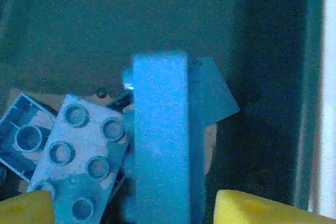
What is the lateral distance, with direction, from the gripper tips to the long blue lego at 162,147? No need to be exact. Write numbers in words.
right one centimetre
Depth of the long blue lego at 162,147 from the viewer? No need to be exact. Write numbers in words.
eleven centimetres
